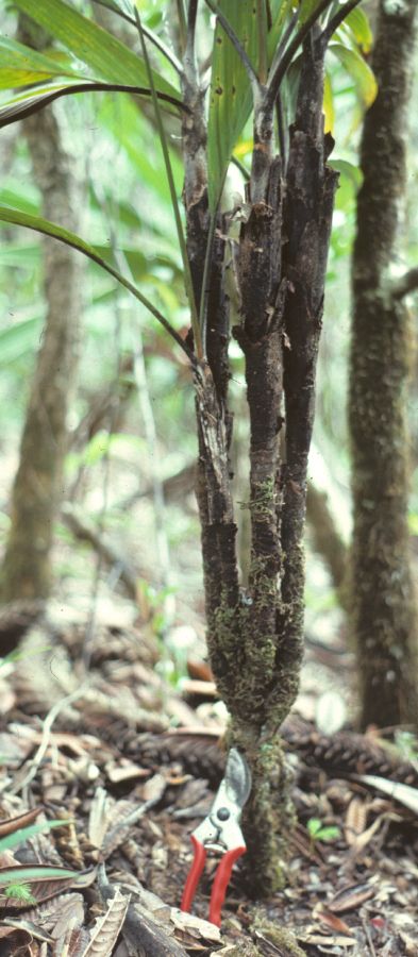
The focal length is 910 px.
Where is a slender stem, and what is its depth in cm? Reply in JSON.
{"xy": [173, 195], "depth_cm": 97.0}
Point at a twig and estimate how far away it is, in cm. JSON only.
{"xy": [47, 735], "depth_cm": 140.7}
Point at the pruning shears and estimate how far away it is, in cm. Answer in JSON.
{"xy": [221, 835], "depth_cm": 111.0}
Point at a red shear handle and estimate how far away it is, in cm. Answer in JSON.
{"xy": [222, 883], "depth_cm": 108.4}
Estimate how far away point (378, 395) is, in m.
1.605
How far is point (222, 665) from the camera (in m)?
1.127
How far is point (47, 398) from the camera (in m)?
2.003
